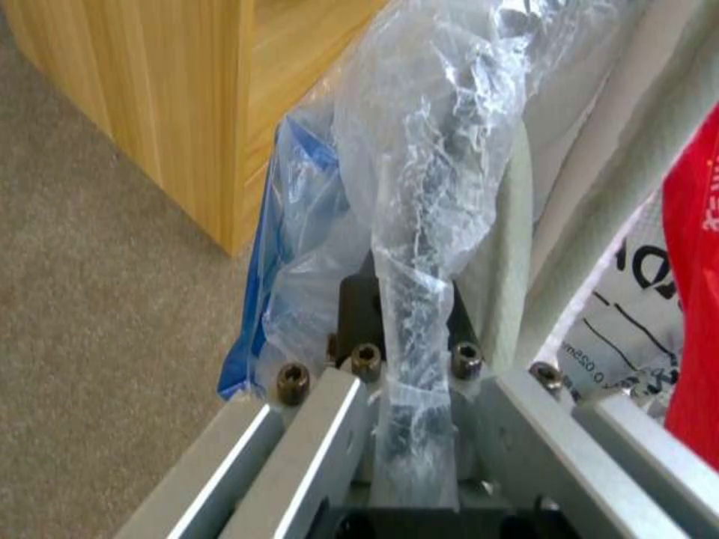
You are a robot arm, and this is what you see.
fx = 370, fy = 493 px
1. Give the range difference of pixel (x=216, y=219) relative to pixel (x=595, y=53). [centimeters] Round it.
32cm.
2. Can you measure pixel (x=595, y=53) to pixel (x=216, y=219), in centimeters? Round it.
41cm.
3. What distance is pixel (x=269, y=421) from the camera at, in centimeters? Round it.
8cm.
4. Pixel (x=308, y=298) vs pixel (x=209, y=369): is the first one nearer the camera?
Yes.
